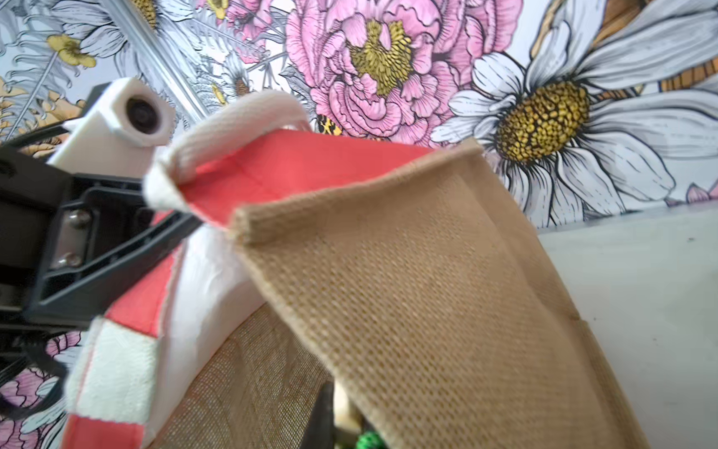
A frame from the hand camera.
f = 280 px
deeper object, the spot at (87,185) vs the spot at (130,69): The spot at (130,69)
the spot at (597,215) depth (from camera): 37.6 cm
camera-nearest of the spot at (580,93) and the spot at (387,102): The spot at (580,93)
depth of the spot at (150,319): 12.1 cm
